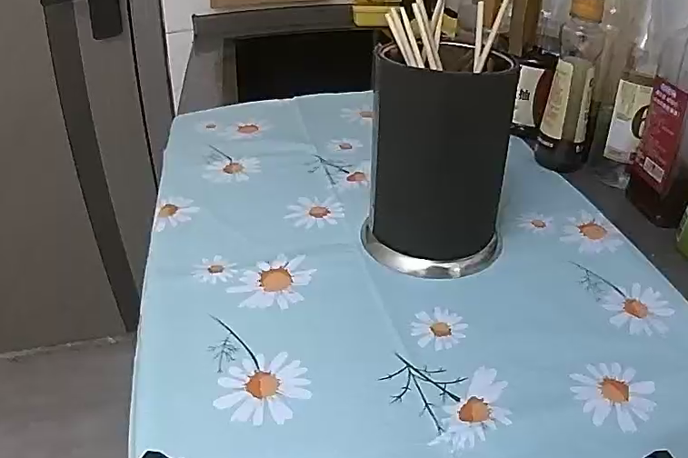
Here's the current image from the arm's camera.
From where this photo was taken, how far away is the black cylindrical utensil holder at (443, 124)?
0.36 m.

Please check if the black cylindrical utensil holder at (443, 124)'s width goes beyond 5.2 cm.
Yes.

